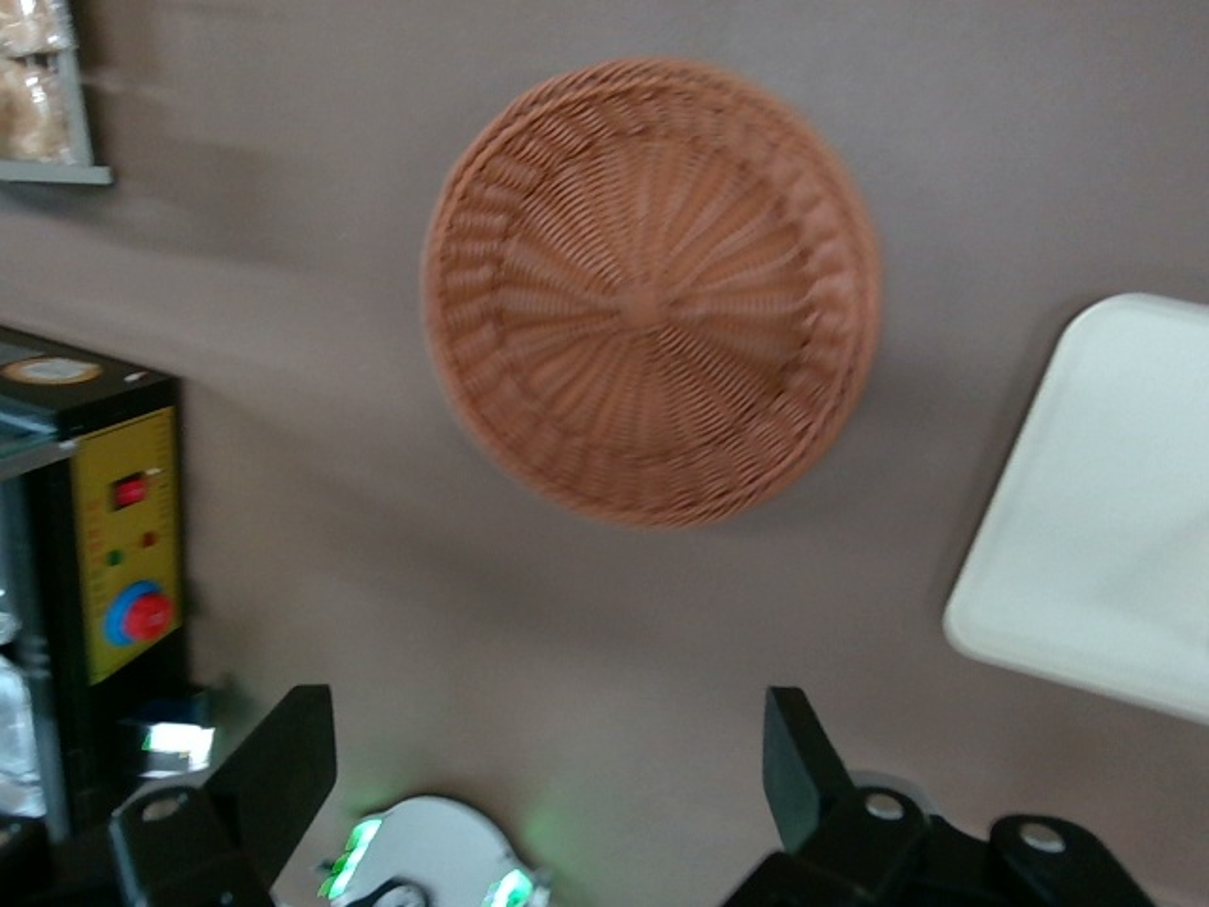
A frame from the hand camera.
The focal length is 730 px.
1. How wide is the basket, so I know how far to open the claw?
29.0 cm
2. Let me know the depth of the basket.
50.0 cm
